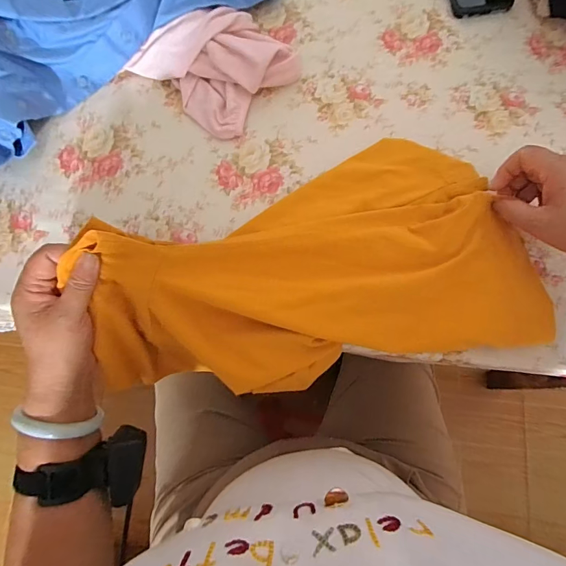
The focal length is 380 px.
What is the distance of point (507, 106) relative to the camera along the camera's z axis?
1.446 feet

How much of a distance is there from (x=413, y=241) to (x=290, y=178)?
0.156 meters

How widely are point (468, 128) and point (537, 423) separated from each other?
1144 mm

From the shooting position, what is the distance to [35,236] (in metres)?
0.446

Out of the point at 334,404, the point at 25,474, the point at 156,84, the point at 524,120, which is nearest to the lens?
the point at 25,474

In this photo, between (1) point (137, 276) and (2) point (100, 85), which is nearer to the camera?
(1) point (137, 276)

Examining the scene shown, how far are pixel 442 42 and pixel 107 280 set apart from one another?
485 millimetres

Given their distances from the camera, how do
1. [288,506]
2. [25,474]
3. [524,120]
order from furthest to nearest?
[524,120], [25,474], [288,506]

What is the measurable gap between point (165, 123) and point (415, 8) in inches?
13.99

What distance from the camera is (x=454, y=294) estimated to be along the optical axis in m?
0.363

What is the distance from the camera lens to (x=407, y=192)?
15.54 inches

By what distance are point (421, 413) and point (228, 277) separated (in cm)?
37.9

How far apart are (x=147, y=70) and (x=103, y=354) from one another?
34.5 cm

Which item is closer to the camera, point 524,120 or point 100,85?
point 524,120

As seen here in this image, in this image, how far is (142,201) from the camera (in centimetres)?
44.6

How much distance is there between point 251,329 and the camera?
0.369 meters

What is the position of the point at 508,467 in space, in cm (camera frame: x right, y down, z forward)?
(64.0, 51.9, 105.8)

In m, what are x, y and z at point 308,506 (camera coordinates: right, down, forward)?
(0.022, 0.175, 0.305)

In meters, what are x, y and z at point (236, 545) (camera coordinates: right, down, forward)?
(-0.030, 0.183, 0.275)

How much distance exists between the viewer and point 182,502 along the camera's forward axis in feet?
1.770

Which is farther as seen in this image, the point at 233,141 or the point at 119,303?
the point at 233,141

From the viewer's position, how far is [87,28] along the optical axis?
0.463 metres

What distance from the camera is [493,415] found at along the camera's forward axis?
108.6 cm
